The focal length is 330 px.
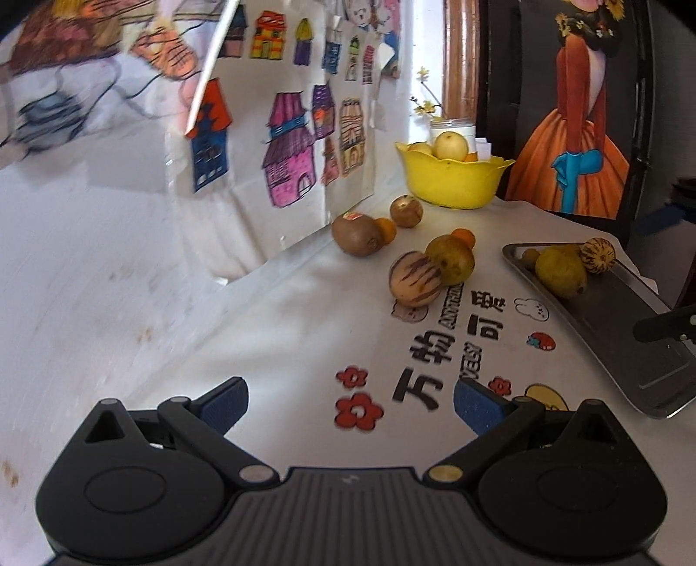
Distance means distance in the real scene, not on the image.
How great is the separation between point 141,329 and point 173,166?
11.1 cm

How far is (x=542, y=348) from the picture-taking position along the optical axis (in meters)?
0.243

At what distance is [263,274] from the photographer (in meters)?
0.295

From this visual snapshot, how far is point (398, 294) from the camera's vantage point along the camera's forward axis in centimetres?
27.7

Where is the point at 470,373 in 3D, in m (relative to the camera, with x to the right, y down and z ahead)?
(0.088, 0.053, 0.224)

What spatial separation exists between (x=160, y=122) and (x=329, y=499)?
0.215m

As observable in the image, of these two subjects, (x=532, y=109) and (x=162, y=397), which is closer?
(x=162, y=397)

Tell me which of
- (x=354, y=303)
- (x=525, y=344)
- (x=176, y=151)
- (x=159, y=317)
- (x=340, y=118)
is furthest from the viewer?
(x=340, y=118)

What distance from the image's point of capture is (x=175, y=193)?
0.184m

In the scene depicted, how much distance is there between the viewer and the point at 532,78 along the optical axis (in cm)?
64.2

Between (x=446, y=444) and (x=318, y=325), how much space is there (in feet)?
0.461

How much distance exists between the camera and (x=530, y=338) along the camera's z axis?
0.835ft

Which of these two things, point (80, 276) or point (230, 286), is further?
point (230, 286)

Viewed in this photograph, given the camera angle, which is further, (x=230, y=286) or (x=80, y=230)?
(x=230, y=286)

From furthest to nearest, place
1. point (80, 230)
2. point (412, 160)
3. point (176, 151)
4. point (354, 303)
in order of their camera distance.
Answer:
point (412, 160) → point (354, 303) → point (176, 151) → point (80, 230)

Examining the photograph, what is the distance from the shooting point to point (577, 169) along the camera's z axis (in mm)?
805

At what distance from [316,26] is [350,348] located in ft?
1.026

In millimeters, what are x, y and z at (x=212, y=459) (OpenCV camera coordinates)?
(-32, 36, 63)

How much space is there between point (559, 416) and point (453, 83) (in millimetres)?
672

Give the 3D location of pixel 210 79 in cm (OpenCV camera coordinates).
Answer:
(-9.6, -15.2, 16.6)

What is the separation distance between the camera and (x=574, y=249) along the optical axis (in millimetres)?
365

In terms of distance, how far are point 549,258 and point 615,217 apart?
108.3 centimetres

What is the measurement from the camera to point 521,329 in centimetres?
26.6
